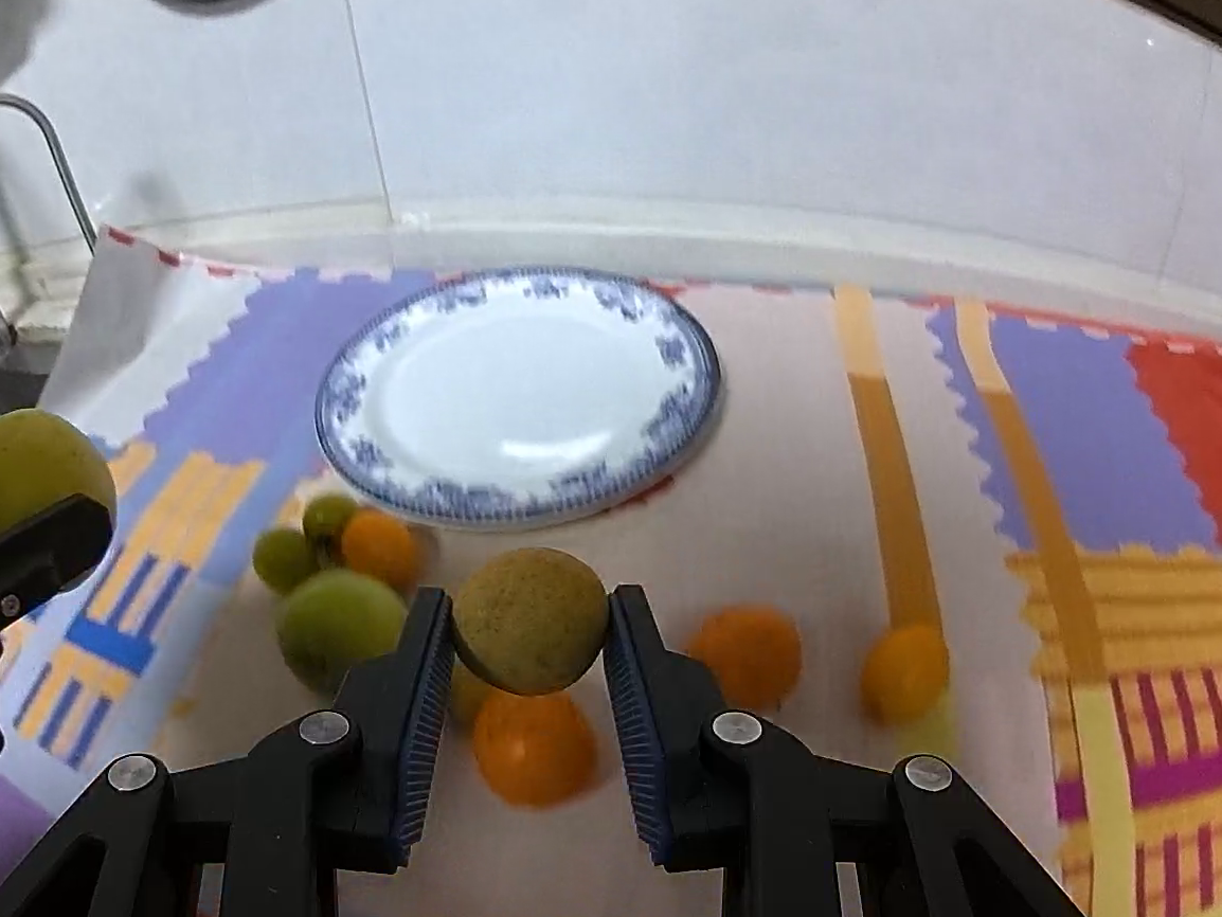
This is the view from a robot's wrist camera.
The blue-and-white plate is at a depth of 35 centimetres.
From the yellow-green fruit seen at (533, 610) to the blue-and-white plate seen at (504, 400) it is 25 centimetres.
